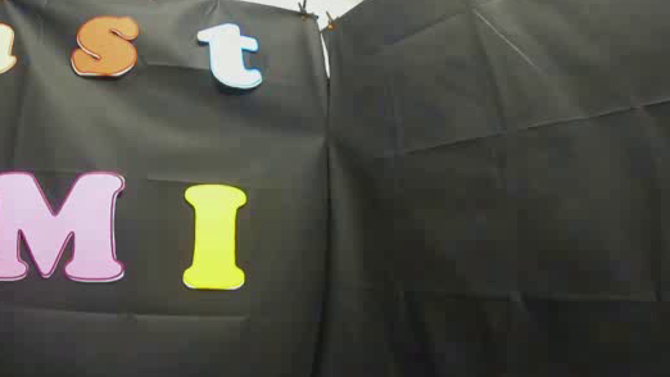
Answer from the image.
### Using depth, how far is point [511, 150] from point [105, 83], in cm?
~108.8 centimetres.

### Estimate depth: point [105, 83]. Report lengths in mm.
~1032 millimetres.

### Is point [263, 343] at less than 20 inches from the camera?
Nope.

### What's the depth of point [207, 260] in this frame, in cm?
~102.8 centimetres.

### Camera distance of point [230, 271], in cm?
~105.1 centimetres.

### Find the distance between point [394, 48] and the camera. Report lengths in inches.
~46.1 inches.

